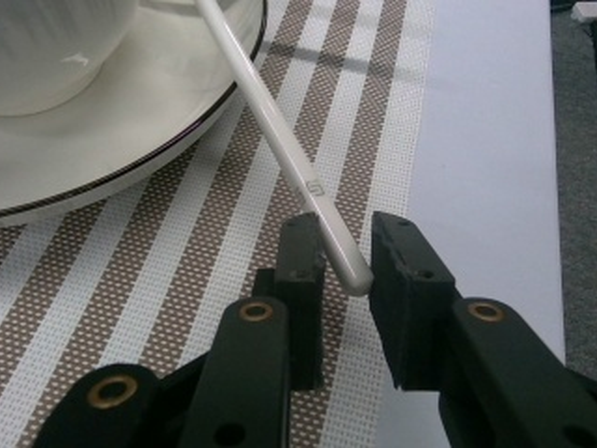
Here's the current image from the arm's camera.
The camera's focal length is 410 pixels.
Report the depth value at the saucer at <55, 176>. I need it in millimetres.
141 millimetres
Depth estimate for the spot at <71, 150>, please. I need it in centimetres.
14.6 centimetres
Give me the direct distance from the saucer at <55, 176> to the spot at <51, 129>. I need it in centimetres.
2.2 centimetres
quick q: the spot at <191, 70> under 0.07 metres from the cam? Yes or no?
no
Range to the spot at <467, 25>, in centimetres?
19.4 centimetres
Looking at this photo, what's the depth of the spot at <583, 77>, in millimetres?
1071 millimetres
